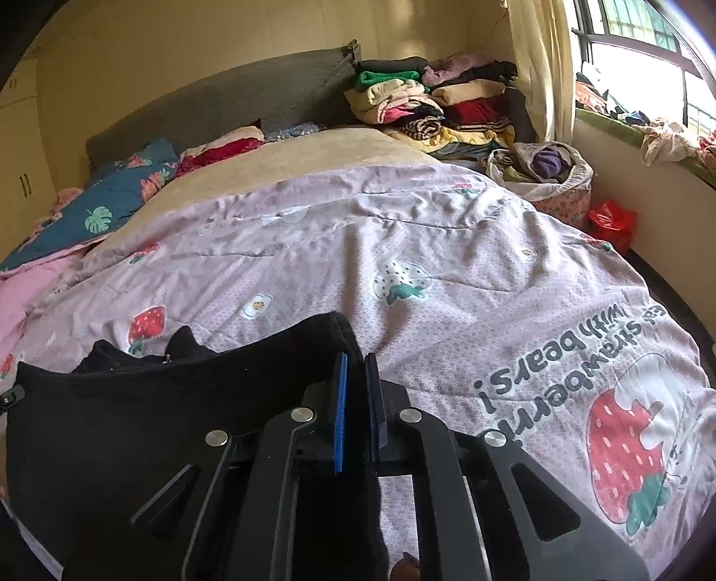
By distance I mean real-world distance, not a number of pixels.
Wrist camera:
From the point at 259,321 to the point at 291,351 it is 10.0 cm.
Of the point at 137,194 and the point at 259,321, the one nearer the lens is the point at 259,321.
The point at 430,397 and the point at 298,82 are 189.7 cm apart.
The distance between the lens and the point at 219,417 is 14.0 cm.
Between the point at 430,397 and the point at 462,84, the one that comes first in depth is the point at 430,397.
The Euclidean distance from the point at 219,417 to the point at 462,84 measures 166.7 cm.
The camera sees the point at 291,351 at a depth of 14.5 cm.
